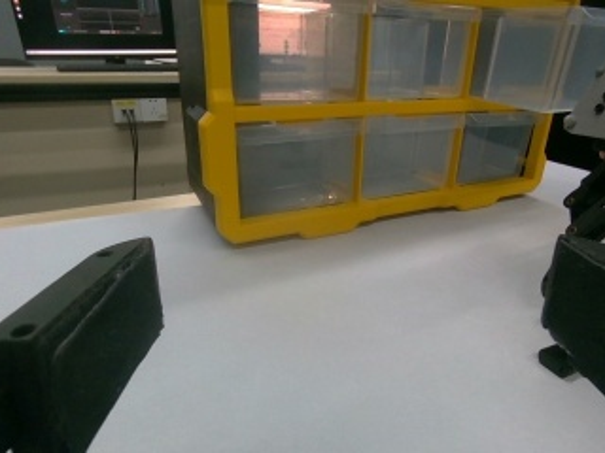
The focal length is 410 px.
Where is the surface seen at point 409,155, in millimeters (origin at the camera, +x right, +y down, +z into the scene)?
(108, -72, 412)

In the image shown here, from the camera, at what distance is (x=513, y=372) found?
0.750ft

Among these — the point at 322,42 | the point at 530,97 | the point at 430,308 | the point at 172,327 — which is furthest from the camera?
the point at 530,97

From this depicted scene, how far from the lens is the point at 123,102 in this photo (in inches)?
54.85

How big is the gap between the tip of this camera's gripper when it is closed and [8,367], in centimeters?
7.8

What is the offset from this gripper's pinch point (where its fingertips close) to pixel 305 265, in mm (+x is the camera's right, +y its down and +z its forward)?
(-9, 24, 223)

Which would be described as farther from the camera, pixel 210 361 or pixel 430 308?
pixel 430 308

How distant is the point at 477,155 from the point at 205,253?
1.022ft

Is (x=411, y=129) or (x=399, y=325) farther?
(x=411, y=129)

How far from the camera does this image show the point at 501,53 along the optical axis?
0.369m

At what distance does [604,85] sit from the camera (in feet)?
0.725

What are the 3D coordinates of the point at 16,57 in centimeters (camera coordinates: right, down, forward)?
(-147.2, -87.1, 212.4)

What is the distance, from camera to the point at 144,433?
19.0cm

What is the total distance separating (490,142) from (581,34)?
14.2cm

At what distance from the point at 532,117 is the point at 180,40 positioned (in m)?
0.382

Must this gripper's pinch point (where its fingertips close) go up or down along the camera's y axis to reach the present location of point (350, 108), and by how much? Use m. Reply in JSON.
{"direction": "up", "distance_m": 0.110}

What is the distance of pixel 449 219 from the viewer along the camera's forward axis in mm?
427

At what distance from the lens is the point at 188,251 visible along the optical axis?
0.352 meters

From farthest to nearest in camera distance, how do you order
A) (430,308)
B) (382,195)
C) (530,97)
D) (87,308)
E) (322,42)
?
(382,195) → (530,97) → (322,42) → (430,308) → (87,308)

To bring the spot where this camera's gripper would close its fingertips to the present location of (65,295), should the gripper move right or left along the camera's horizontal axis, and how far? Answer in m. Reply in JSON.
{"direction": "left", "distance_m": 0.049}

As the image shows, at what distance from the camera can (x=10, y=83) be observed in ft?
4.123

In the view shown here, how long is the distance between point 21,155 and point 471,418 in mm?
1560

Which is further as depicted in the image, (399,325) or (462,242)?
(462,242)

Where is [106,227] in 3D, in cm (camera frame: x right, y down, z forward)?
(-18.6, 0.1, 39.3)

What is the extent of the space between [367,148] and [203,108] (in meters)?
0.153

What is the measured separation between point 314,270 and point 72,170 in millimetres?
1375

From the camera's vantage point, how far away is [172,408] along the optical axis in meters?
0.203
